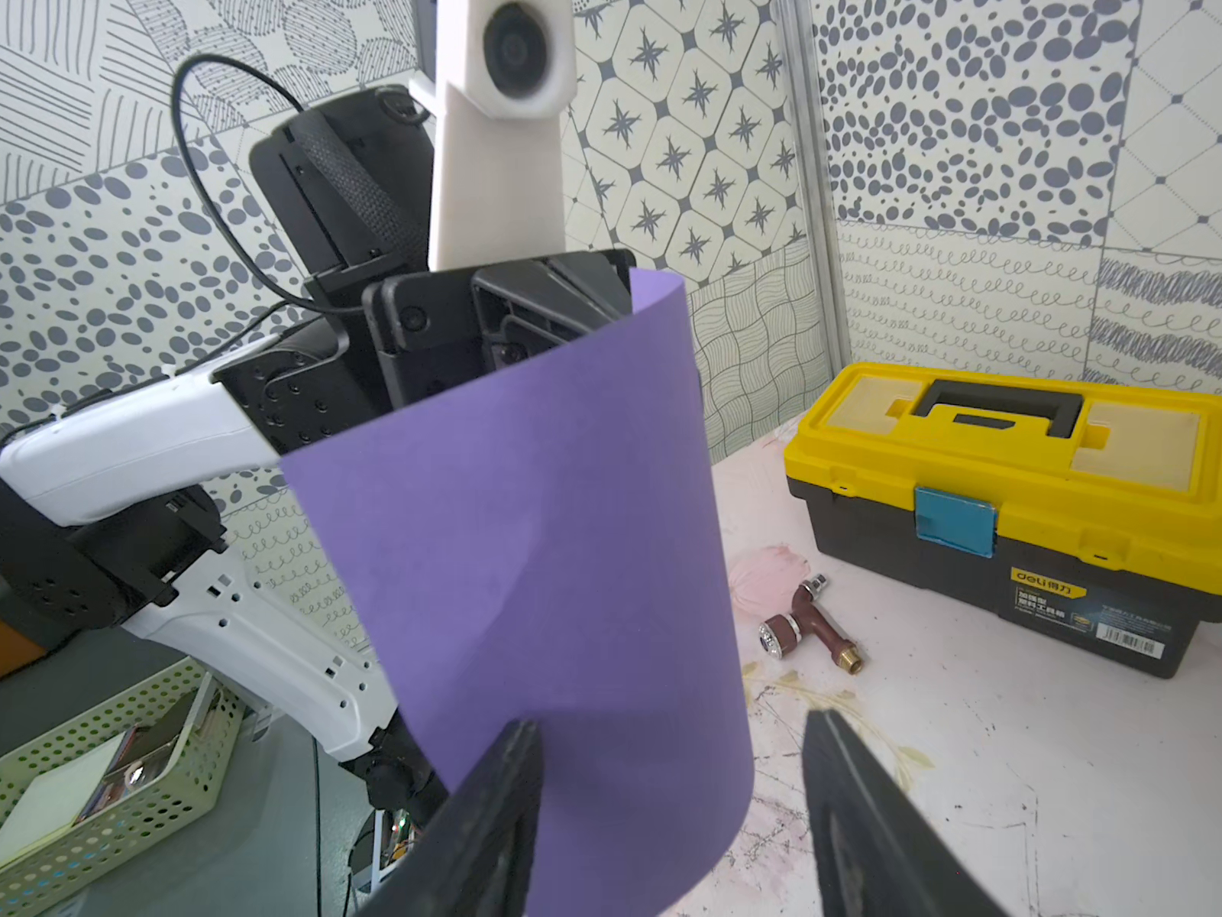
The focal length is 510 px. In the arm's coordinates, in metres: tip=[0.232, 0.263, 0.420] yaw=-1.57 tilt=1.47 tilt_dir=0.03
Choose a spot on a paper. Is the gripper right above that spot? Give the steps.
Paper: at (545, 539)
Spot straight below the gripper: (700, 810)
Offset right in the image: about -0.011 m
Offset up in the image: about 0.013 m
Image right, in the arm's axes = (cos(yaw), sin(yaw)) = (cos(-1.57), sin(-1.57)) = (0.001, -1.000)
Image up, in the arm's axes = (-sin(yaw), cos(yaw)) = (1.000, 0.001)
Move = offset right * image right + offset up * image up = -0.011 * (0.001, -1.000) + 0.013 * (1.000, 0.001) = (0.013, 0.011) m
New position = tip + move = (0.232, 0.263) + (0.013, 0.011) = (0.245, 0.274) m
Distance to move = sqrt(0.013^2 + 0.011^2) = 0.017 m
Lined up (within 0.02 m)? 0.017 < 0.02, so yes
